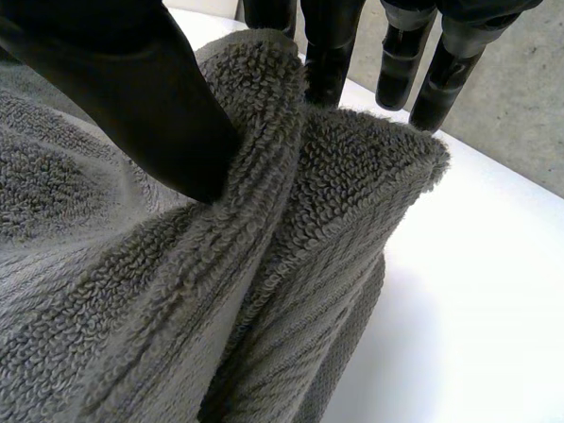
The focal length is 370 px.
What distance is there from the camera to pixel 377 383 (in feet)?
0.768

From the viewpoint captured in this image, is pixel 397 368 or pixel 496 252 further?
pixel 496 252

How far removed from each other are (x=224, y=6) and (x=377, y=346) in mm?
898

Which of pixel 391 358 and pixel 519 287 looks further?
pixel 519 287

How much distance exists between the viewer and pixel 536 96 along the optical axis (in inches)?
20.68

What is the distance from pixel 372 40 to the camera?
692 mm

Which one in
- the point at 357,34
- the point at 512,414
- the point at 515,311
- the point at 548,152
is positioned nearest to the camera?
the point at 512,414

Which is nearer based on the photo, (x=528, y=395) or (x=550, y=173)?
(x=528, y=395)

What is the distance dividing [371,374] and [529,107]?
0.489m

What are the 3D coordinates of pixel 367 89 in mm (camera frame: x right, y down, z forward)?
(162, -234, 712)

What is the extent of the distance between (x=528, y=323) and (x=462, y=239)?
0.314ft

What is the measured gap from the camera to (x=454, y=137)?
615 mm

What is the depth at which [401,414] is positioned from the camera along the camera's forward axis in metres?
0.220

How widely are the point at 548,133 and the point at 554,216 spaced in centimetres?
14.0

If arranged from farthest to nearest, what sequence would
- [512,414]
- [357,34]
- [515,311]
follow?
[357,34]
[515,311]
[512,414]

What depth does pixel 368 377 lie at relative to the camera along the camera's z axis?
9.35 inches

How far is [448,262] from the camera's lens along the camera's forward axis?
0.330 m

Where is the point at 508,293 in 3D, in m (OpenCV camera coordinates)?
(0.190, 0.068, 0.310)

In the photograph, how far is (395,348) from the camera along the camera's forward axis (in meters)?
0.257

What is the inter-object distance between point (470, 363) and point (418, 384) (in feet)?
0.145

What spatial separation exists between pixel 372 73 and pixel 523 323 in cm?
54.6

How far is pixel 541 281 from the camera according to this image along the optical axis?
331 mm

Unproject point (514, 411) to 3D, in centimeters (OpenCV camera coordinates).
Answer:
(14.3, 12.3, 22.7)
